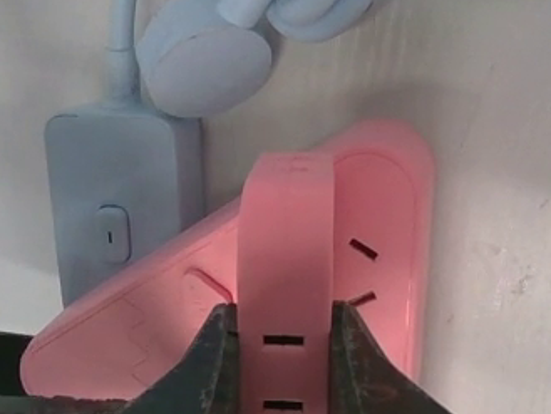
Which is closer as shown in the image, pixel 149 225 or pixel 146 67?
pixel 146 67

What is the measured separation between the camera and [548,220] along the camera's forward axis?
0.193 meters

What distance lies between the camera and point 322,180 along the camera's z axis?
5.17 inches

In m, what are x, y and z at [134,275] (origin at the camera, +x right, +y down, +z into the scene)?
(-0.039, 0.019, 0.203)

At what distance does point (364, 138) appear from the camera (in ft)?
0.583

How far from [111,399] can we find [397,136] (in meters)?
0.108

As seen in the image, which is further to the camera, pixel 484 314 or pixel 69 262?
pixel 69 262

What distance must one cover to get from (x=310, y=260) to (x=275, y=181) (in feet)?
0.051

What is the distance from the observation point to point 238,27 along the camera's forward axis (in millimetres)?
196

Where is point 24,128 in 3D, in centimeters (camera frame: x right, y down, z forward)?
(-9.6, -3.0, 28.0)

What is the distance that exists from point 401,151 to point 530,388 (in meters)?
0.087

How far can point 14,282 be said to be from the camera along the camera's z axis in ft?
1.014

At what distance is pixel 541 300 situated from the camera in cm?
19.9

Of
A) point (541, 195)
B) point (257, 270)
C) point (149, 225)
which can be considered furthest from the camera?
point (149, 225)

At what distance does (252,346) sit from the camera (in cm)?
12.8

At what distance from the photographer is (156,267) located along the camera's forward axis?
0.198 meters

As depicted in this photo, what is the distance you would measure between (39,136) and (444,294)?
16.3 centimetres

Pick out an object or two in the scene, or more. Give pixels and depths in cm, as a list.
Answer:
- pink plug block [287, 257]: 12.9 cm
